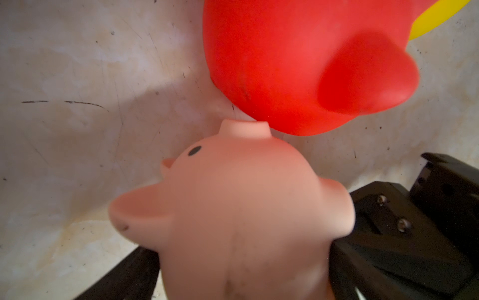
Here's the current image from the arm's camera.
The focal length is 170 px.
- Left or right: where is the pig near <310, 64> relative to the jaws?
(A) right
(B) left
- A
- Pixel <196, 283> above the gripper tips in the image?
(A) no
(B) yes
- A
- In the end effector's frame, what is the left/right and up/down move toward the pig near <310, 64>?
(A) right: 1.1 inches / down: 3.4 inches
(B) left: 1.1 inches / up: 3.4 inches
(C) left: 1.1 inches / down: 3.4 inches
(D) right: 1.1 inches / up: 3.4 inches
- D
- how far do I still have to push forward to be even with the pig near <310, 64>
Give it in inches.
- 0.5 inches
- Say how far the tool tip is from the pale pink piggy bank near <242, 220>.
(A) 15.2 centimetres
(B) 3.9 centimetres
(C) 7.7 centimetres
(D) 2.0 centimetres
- B
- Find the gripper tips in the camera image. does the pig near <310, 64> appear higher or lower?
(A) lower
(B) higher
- B
